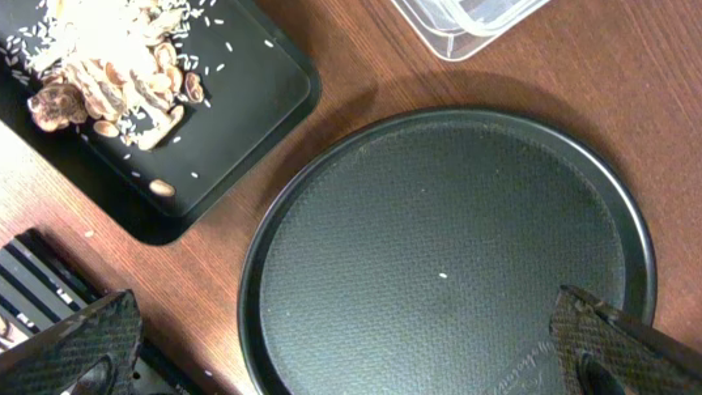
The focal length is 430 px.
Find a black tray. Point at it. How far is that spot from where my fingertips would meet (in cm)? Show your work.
Where the fingertips would meet: at (345, 310), depth ≈ 9.5 cm
Black tray: at (458, 211), depth ≈ 36.6 cm
Forward = object depth − fingertip depth = 36.6 − 9.5 = 27.1 cm
Right of the fingertips ≈ 9.4 cm
Down from the fingertips ≈ 1.0 cm
Distance = √(forward² + right² + down²) = √(27.1² + 9.4² + 1.0²) = 28.7 cm
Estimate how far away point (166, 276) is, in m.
0.367
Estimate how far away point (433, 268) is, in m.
0.377
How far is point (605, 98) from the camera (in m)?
0.353
